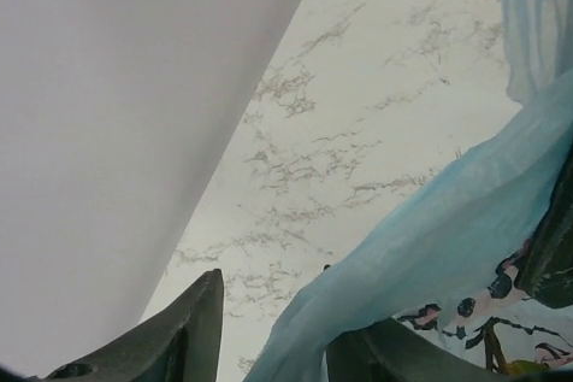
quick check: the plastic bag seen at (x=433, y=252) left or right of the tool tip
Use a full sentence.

Relative to the gripper, the plastic bag seen at (x=433, y=252) is on the right.

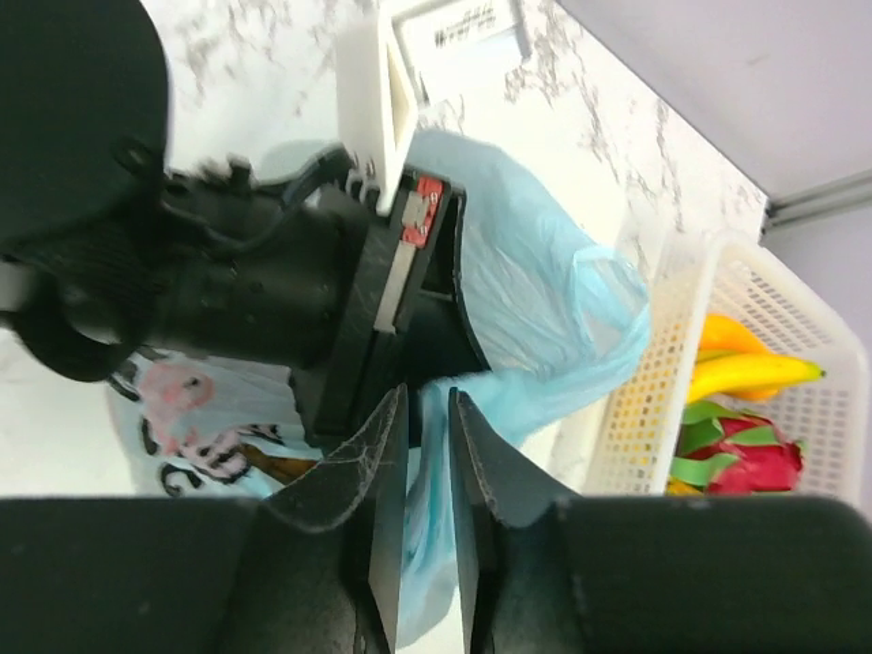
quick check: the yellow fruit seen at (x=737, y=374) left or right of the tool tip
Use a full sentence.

Relative to the gripper, the yellow fruit seen at (x=737, y=374) is on the right.

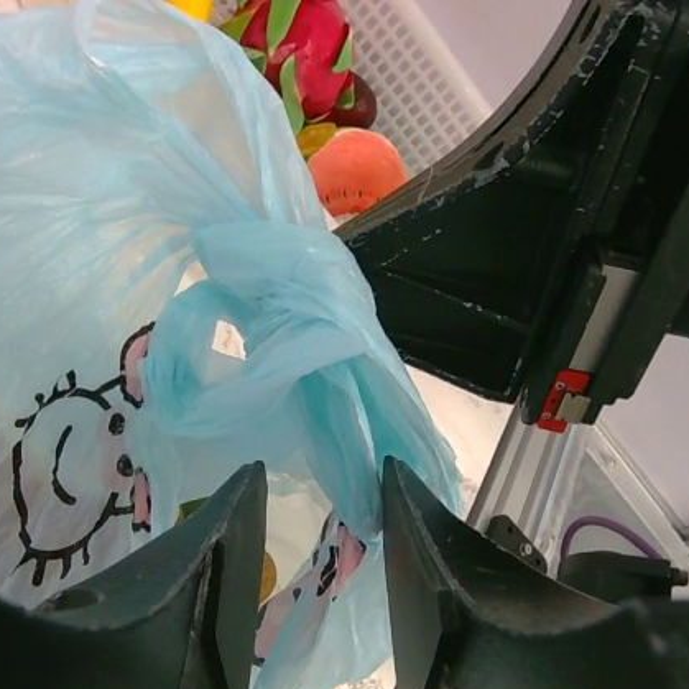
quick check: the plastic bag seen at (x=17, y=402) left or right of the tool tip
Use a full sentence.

Relative to the gripper, the plastic bag seen at (x=17, y=402) is on the left.

